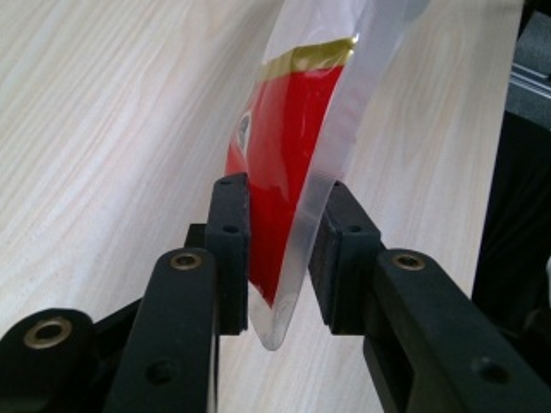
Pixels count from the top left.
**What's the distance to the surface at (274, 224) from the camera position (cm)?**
9.2 cm

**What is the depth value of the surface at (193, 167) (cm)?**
24.9 cm

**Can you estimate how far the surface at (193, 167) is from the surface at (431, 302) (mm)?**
207 mm

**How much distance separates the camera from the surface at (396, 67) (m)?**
0.313 m

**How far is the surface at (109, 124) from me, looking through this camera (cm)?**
25.0 cm

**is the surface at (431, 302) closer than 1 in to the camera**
no

